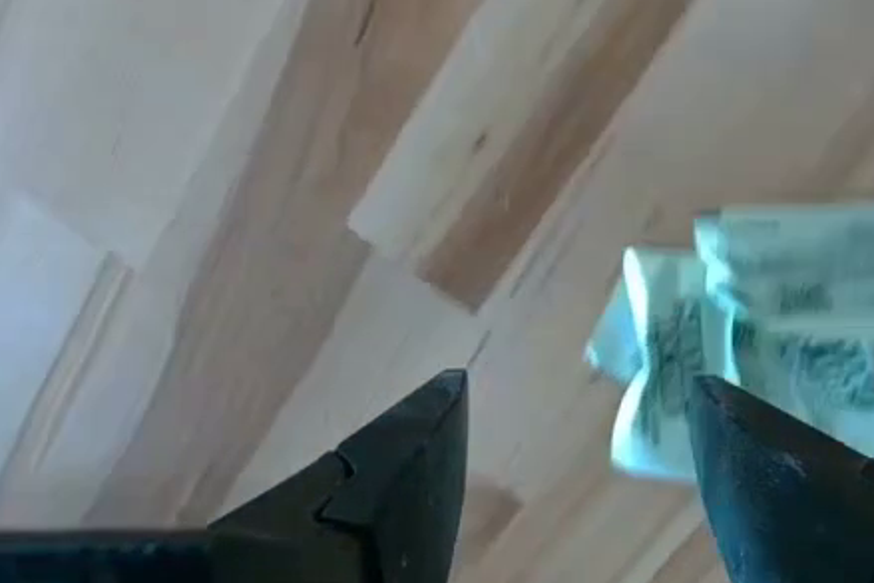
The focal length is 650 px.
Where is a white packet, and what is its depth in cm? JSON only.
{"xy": [833, 269], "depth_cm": 16.2}
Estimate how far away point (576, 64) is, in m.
0.164
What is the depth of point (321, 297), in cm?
18.4
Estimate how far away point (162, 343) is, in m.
0.192
